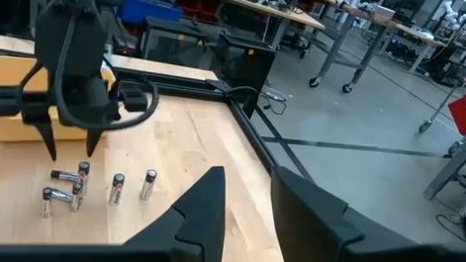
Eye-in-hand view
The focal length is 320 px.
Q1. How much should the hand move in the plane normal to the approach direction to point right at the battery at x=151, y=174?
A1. Left 10.3 centimeters, down 16.4 centimeters

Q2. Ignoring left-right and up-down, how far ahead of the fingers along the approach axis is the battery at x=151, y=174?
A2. 29.1 centimeters

